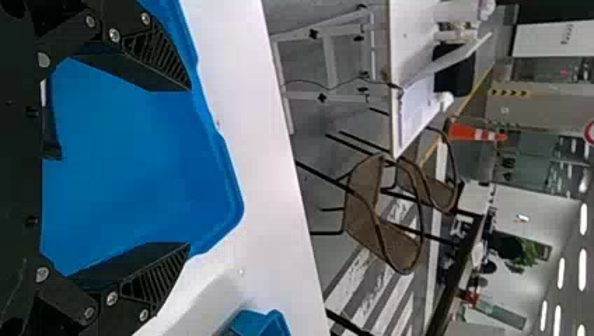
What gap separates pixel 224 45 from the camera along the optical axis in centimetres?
41.6

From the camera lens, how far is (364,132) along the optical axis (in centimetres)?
249.2

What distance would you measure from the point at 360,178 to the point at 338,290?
1.511 m

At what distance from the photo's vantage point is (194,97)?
12.68 inches

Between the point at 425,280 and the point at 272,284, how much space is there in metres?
5.886

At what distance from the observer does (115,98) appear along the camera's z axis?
12.51 inches

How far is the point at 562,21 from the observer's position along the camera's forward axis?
289.12 inches

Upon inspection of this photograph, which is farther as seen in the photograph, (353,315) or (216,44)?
(353,315)

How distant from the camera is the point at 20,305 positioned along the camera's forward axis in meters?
0.080

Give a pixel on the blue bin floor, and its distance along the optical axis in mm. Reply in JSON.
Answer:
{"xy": [132, 161], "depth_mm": 345}

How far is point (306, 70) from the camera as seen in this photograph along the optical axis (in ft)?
5.837

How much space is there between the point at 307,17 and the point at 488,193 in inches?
196.77

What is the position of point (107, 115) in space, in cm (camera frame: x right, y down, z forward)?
(-19.9, -5.4, 31.5)

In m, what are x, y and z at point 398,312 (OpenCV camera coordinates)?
(1.524, 2.207, 4.541)

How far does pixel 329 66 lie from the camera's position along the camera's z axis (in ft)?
4.261

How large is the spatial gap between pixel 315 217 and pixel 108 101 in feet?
6.300

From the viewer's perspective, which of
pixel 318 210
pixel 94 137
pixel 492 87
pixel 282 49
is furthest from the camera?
pixel 492 87

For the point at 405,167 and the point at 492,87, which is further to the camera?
the point at 492,87
